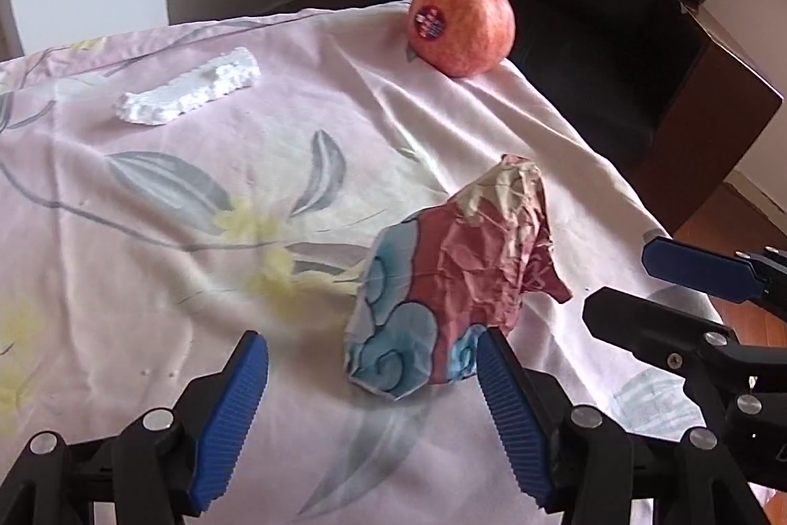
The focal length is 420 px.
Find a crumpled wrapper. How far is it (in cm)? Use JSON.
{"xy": [457, 286], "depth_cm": 14.7}
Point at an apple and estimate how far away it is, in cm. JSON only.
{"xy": [461, 24], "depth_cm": 25.7}
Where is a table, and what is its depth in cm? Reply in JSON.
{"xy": [71, 245], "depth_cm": 16.5}
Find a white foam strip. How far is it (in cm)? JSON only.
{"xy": [191, 87], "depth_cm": 22.8}
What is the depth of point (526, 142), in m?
0.26
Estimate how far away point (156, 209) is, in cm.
18.4
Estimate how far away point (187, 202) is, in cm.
19.3
